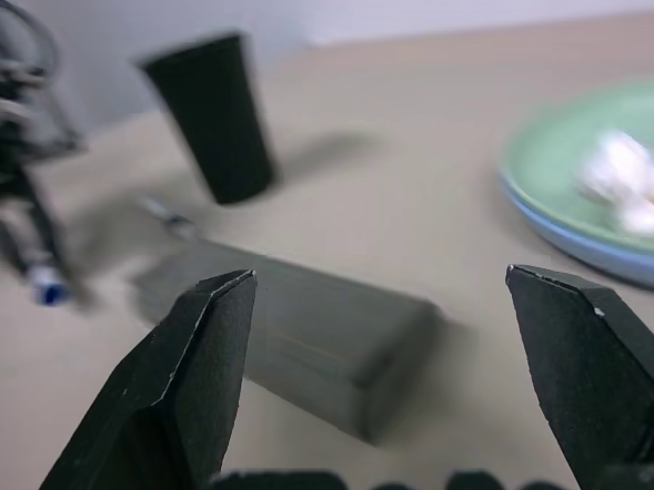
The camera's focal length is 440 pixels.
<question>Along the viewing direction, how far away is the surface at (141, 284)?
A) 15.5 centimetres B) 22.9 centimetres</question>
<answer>B) 22.9 centimetres</answer>
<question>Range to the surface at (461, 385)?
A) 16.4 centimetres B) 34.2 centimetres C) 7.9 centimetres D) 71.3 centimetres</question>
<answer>A) 16.4 centimetres</answer>
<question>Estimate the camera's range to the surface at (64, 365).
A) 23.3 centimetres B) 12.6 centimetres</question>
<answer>A) 23.3 centimetres</answer>
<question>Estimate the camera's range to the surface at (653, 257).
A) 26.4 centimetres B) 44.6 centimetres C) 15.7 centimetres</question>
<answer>C) 15.7 centimetres</answer>
